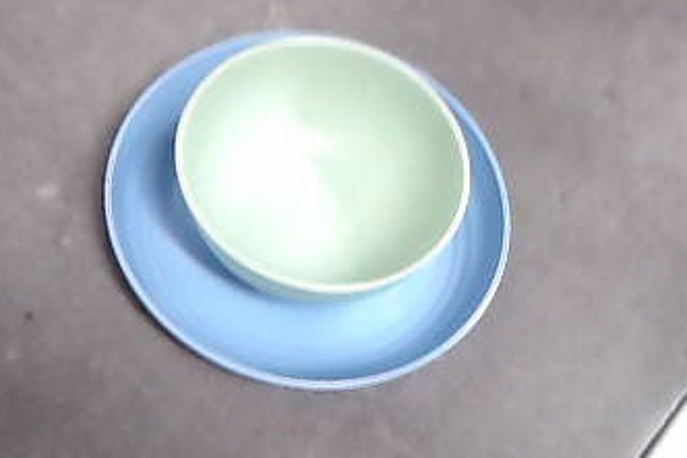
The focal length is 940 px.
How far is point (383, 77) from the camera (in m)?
0.47
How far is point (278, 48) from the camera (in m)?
0.46
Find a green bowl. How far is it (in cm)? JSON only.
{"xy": [319, 152], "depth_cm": 49.4}
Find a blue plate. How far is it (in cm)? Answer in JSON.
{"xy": [361, 340], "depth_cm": 45.4}
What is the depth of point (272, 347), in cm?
44.6
